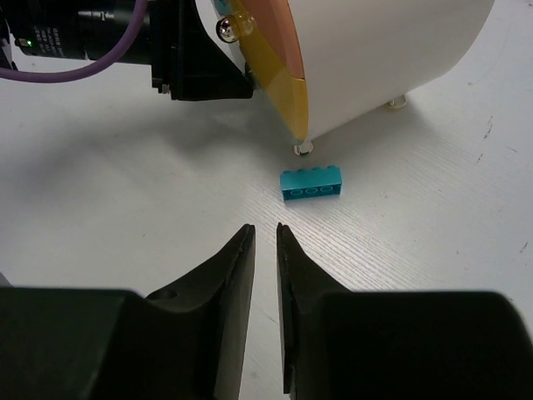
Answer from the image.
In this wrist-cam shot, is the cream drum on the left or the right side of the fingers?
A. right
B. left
A
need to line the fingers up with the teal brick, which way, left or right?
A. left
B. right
B
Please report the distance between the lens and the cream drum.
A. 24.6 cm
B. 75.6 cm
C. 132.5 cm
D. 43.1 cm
A
